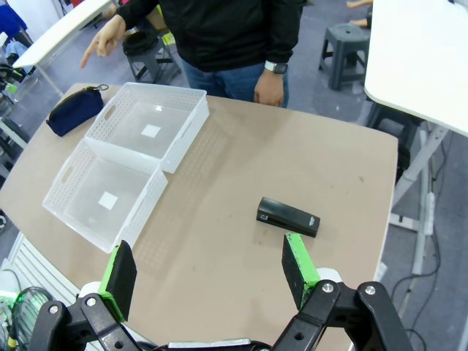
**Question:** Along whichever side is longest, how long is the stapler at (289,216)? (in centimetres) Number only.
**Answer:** 11.2

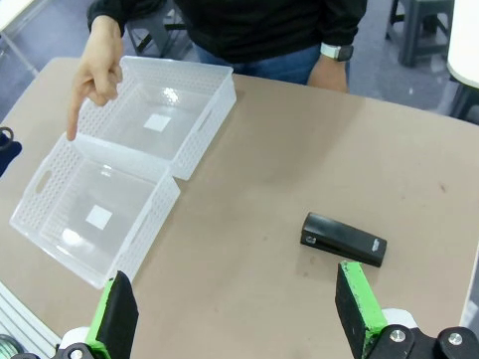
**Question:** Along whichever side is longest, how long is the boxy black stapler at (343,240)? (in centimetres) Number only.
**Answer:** 11.3

